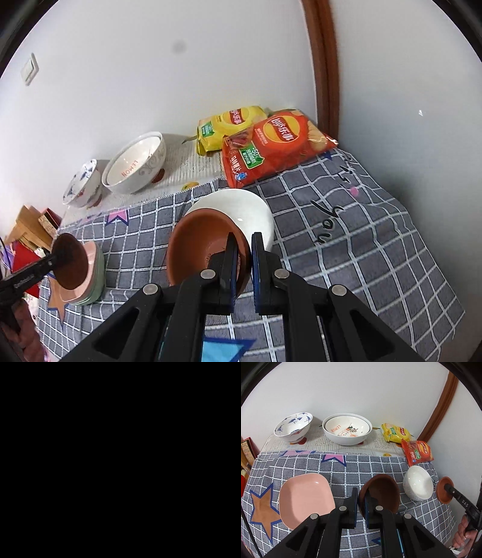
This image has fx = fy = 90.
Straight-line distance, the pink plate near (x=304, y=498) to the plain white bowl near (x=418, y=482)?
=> about 14.5 inches
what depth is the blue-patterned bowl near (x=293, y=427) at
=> about 12.9 inches
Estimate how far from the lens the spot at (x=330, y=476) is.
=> about 10.4 inches
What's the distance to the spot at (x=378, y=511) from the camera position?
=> about 2.9 inches
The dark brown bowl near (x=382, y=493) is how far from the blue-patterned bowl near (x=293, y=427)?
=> about 18.1 inches
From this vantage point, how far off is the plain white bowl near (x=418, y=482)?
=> about 11.2 inches
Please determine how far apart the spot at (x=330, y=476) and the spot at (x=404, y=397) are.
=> about 19.6 inches
